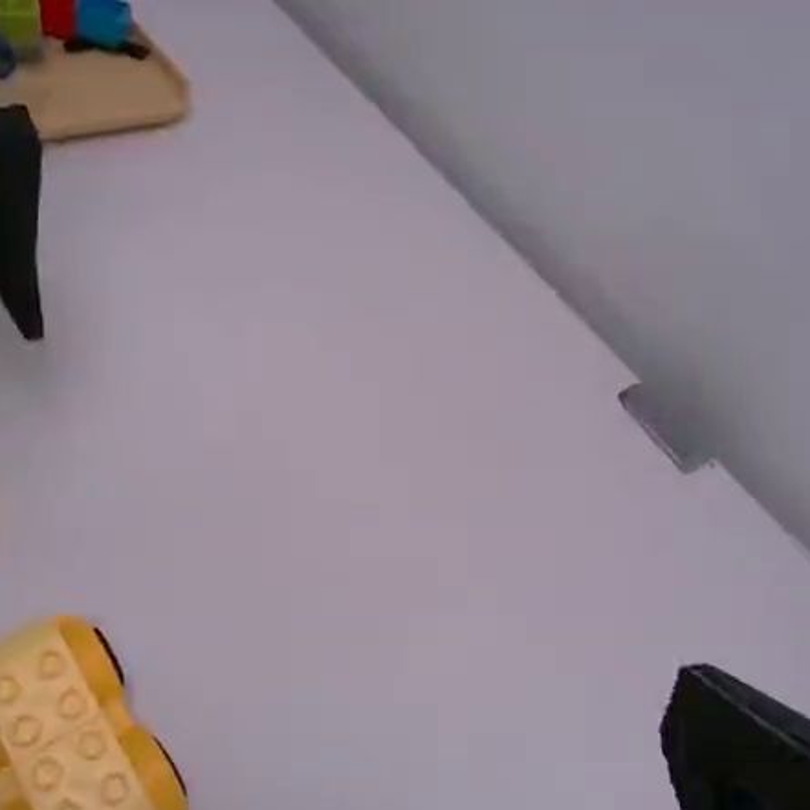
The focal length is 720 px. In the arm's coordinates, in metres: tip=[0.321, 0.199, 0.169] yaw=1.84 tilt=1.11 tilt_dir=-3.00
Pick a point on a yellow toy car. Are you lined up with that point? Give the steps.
Yellow toy car: at (90, 792)
Where the gripper would land if it went straight down: below the image
Offset right in the image ≈ -0.039 m
Offset up in the image ≈ 0.021 m
Image right, in the arm's axes = (cos(yaw), sin(yaw)) = (cos(1.84), sin(1.84)) = (-0.266, 0.964)
Image up, in the arm's axes = (-sin(yaw), cos(yaw)) = (-0.964, -0.266)
Move = offset right × image right + offset up × image up = -0.039 × (-0.266, 0.964) + 0.021 × (-0.964, -0.266) = (-0.010, -0.043) m
Target = tip + move = (0.321, 0.199) + (-0.010, -0.043) = (0.311, 0.156) m
Length of the move = √((-0.010)² + (-0.043)²) = 0.044 m
Lined up (within 0.02 m)? 0.044 ≥ 0.02, so no
